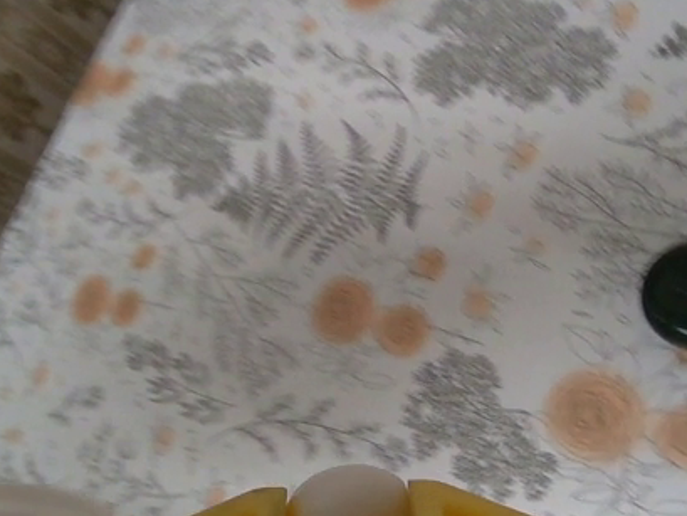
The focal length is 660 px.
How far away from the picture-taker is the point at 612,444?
289 millimetres

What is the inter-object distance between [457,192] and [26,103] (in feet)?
1.56

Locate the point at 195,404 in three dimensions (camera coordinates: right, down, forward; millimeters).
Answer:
(-92, 91, 406)

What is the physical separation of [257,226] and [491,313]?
0.564 ft

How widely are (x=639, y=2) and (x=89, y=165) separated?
1.398 ft

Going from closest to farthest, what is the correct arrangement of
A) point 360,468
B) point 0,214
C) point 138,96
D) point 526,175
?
point 360,468 → point 526,175 → point 138,96 → point 0,214

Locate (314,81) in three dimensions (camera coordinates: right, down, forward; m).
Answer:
(-0.020, -0.123, 0.460)

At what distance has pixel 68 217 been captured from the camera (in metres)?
0.54

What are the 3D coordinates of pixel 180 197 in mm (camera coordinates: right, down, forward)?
(-120, -44, 482)

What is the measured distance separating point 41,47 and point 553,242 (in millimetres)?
543

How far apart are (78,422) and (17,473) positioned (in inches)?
2.47

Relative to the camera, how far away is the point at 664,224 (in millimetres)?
313

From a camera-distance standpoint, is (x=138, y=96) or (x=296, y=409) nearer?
(x=296, y=409)

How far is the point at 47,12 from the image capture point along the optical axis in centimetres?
63.9

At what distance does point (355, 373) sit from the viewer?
0.36m

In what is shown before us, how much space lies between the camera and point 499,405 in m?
0.32

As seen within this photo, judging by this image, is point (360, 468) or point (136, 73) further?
point (136, 73)

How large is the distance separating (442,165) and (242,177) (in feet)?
0.49

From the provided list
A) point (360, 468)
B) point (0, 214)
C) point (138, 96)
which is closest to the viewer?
point (360, 468)

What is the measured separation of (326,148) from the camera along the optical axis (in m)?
0.43

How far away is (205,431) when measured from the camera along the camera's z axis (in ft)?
1.30

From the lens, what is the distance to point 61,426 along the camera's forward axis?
45.5 centimetres

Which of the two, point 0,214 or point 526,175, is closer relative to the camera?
point 526,175
